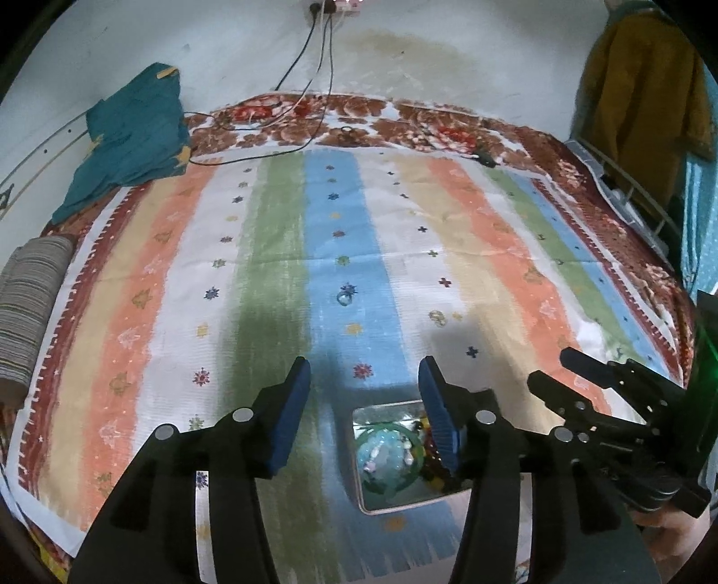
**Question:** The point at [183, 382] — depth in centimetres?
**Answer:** 25.7 cm.

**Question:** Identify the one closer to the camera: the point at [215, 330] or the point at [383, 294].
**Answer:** The point at [215, 330].

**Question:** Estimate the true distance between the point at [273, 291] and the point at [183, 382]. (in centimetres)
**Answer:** 16.8 cm.

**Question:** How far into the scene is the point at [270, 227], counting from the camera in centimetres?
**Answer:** 43.8 cm.

